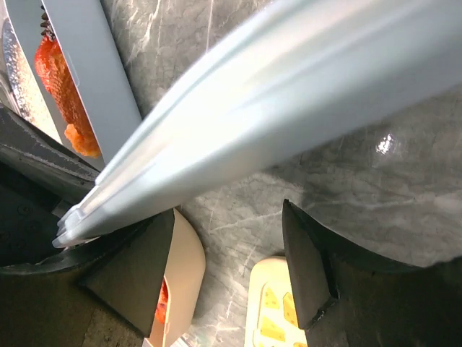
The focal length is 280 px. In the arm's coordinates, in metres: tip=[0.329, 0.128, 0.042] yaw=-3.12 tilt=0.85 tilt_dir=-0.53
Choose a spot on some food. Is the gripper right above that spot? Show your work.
Food: pixel (52, 69)
Where the gripper would land: (262, 187)
Error right in the image ≈ -0.166 m
Error up in the image ≈ 0.058 m
Image right, in the arm's axes = (cos(yaw), sin(yaw)) = (cos(-3.12), sin(-3.12)) = (-1.000, -0.022)
Image up, in the arm's axes = (-sin(yaw), cos(yaw)) = (0.022, -1.000)
Move = error right × image right + error up × image up = -0.166 × (-1.000, -0.022) + 0.058 × (0.022, -1.000) = (0.167, -0.054) m
New position = tip + move = (0.329, 0.128) + (0.167, -0.054) = (0.496, 0.074) m
Length of the move = √(0.167² + (-0.054)²) = 0.176 m
Lined up (within 0.02 m)? 0.176 ≥ 0.02, so no
